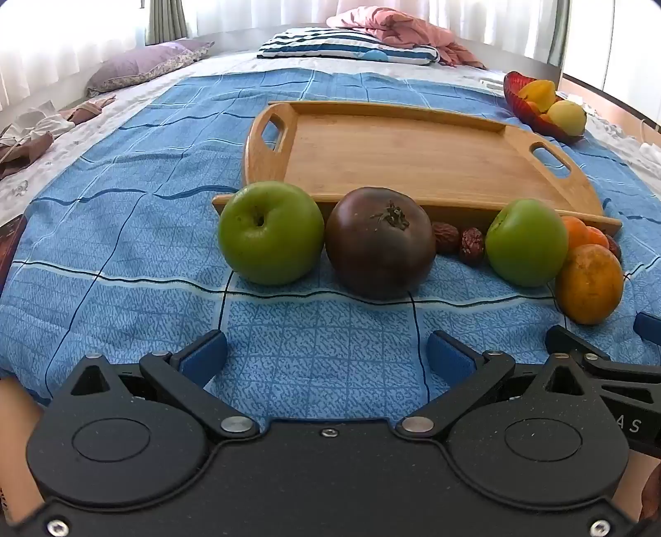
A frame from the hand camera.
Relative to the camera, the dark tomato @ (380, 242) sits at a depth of 154 millimetres.
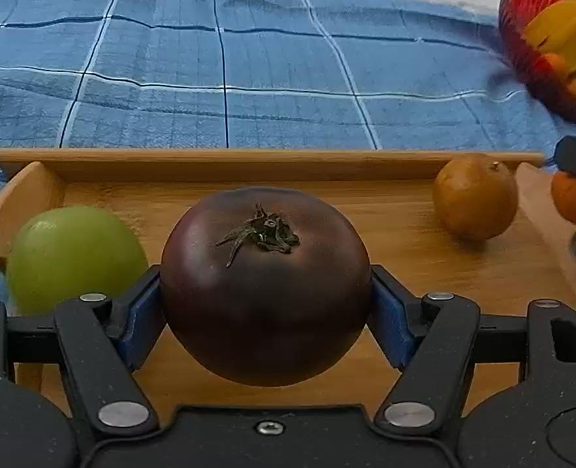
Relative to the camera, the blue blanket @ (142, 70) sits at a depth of 349 millimetres.
